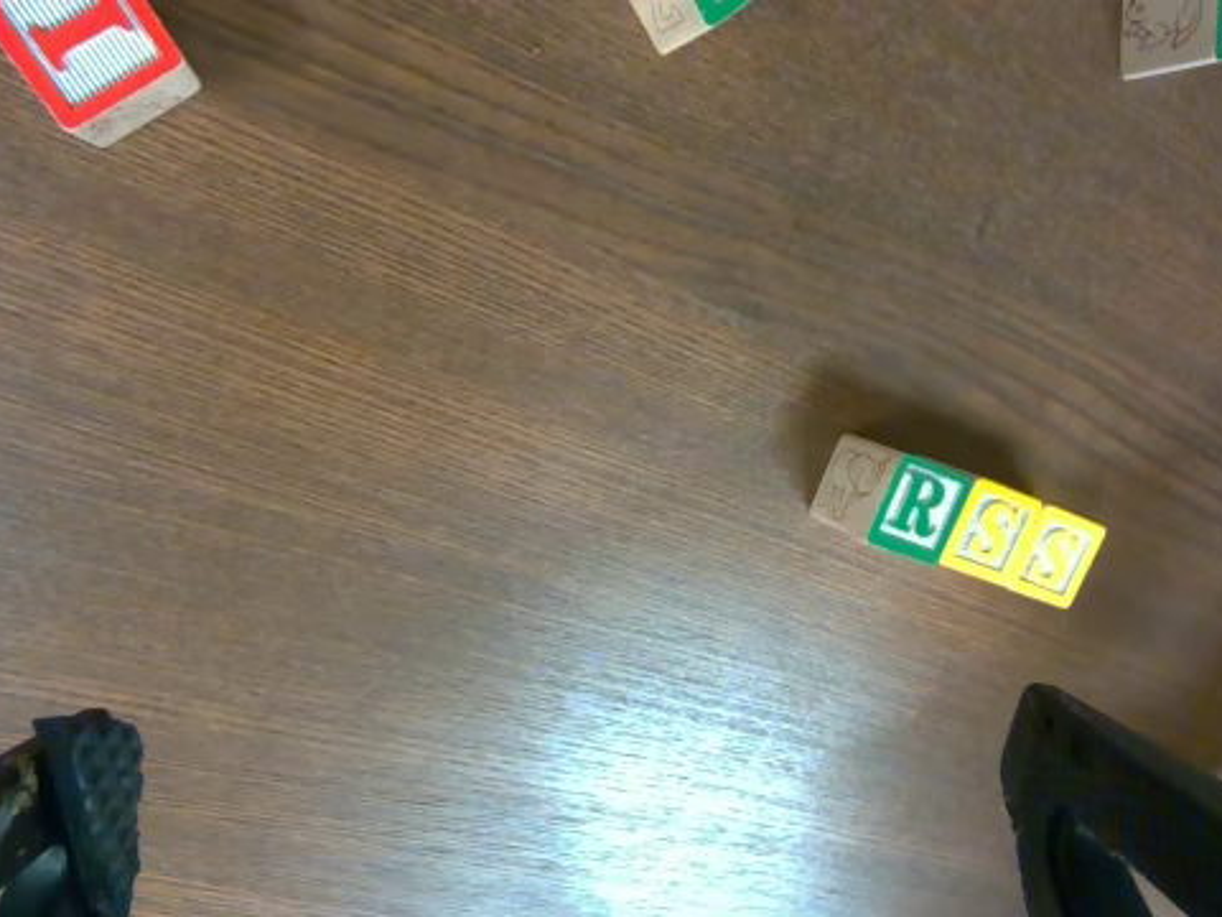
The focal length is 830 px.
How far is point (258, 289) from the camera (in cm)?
21.9
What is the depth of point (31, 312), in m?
0.21
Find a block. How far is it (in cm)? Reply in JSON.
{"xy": [859, 472], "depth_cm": 26.2}
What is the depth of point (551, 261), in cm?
23.7
